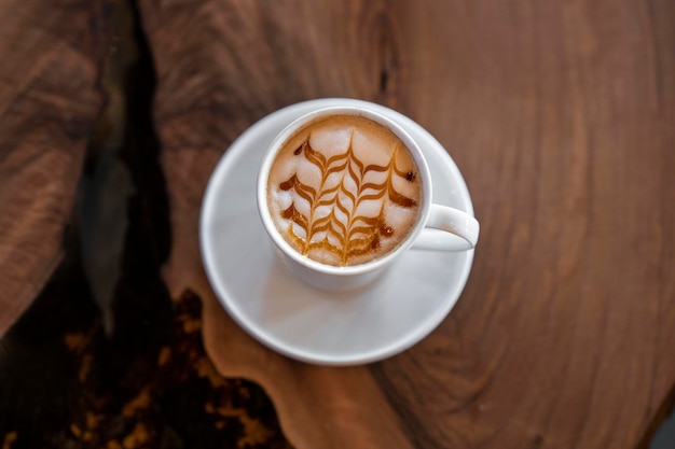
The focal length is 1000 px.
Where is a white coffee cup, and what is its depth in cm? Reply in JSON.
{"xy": [421, 235], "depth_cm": 51.1}
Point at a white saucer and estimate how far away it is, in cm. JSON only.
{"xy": [303, 304], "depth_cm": 54.4}
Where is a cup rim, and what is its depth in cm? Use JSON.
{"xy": [278, 146], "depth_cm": 50.4}
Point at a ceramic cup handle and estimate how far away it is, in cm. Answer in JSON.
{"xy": [448, 230], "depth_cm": 49.3}
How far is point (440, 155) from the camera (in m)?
0.557
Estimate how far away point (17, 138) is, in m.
0.563
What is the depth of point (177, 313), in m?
0.562
